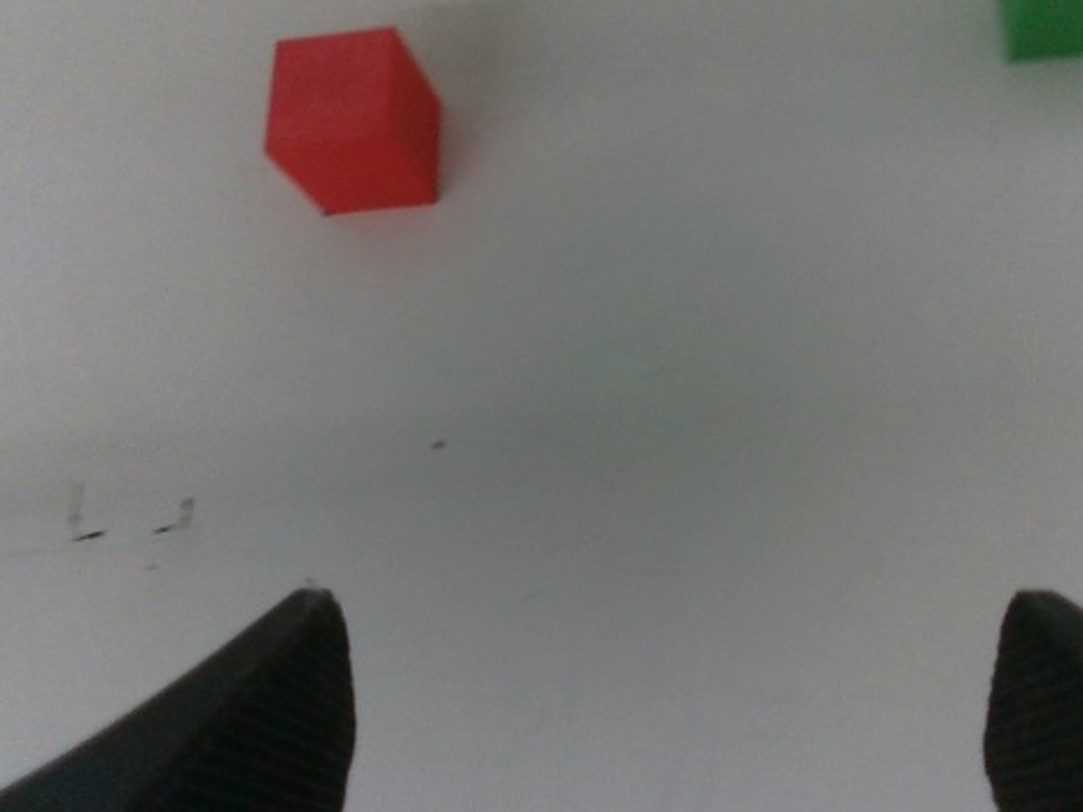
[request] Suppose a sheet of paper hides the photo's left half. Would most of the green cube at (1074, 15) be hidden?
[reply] no
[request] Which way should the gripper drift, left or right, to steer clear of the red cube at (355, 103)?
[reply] right
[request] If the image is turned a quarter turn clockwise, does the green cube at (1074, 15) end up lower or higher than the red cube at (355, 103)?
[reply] lower
